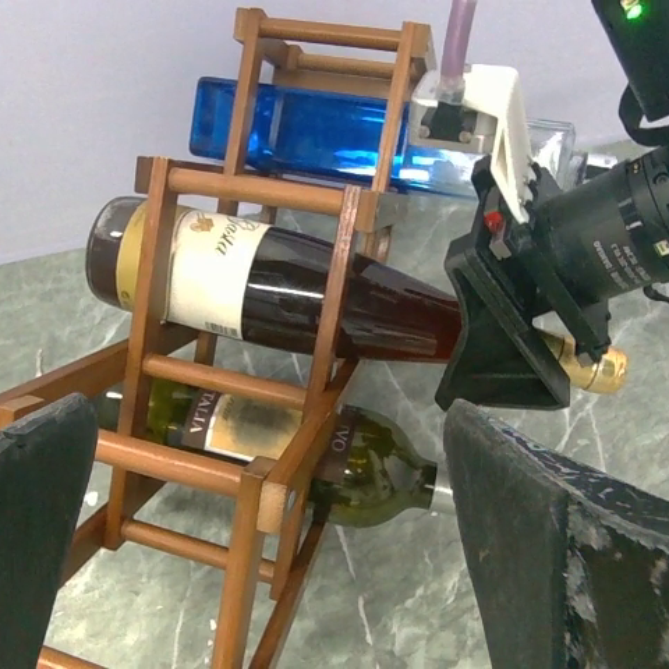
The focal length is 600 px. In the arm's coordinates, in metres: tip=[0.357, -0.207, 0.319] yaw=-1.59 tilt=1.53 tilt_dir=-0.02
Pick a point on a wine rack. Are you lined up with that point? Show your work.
Wine rack: pixel (266, 484)
Where the gripper would land if lowered vertically: (285, 522)
Offset right in the picture ≈ -0.006 m
Offset up in the picture ≈ 0.011 m
Picture right, in the arm's axes = (cos(yaw), sin(yaw)) = (cos(-1.59), sin(-1.59)) = (-0.019, -1.000)
Picture up, in the arm's axes = (-sin(yaw), cos(yaw)) = (1.000, -0.019)
Move = offset right × picture right + offset up × picture up = -0.006 × (-0.019, -1.000) + 0.011 × (1.000, -0.019) = (0.011, 0.006) m
Goal = tip + move = (0.357, -0.207) + (0.011, 0.006) = (0.368, -0.201) m
Distance to move = √(0.011² + 0.006²) = 0.013 m
Lined up (within 0.02 m)? 0.013 < 0.02, so yes
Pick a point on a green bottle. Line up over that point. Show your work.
Green bottle: pixel (378, 480)
Where the gripper would land if lowered vertically: (285, 522)
Offset right in the picture ≈ 0.047 m
Offset up in the picture ≈ 0.071 m
Picture right, in the arm's axes = (cos(yaw), sin(yaw)) = (cos(-1.59), sin(-1.59)) = (-0.019, -1.000)
Picture up, in the arm's axes = (-sin(yaw), cos(yaw)) = (1.000, -0.019)
Move = offset right × picture right + offset up × picture up = 0.047 × (-0.019, -1.000) + 0.071 × (1.000, -0.019) = (0.070, -0.048) m
Goal = tip + move = (0.357, -0.207) + (0.070, -0.048) = (0.427, -0.255) m
Distance to move = √(0.070² + (-0.048)²) = 0.085 m
Lined up before the move (within 0.02 m)? 0.085 ≥ 0.02, so no
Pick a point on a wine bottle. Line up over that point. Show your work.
Wine bottle: pixel (247, 289)
Where the gripper would land if lowered vertically: (285, 522)
Offset right in the picture ≈ -0.027 m
Offset up in the picture ≈ 0.154 m
Picture right, in the arm's axes = (cos(yaw), sin(yaw)) = (cos(-1.59), sin(-1.59)) = (-0.019, -1.000)
Picture up, in the arm's axes = (-sin(yaw), cos(yaw)) = (1.000, -0.019)
Move = offset right × picture right + offset up × picture up = -0.027 × (-0.019, -1.000) + 0.154 × (1.000, -0.019) = (0.155, 0.024) m
Goal = tip + move = (0.357, -0.207) + (0.155, 0.024) = (0.512, -0.183) m
Distance to move = √(0.155² + 0.024²) = 0.157 m
Lined up before the move (within 0.02 m)? 0.157 ≥ 0.02, so no
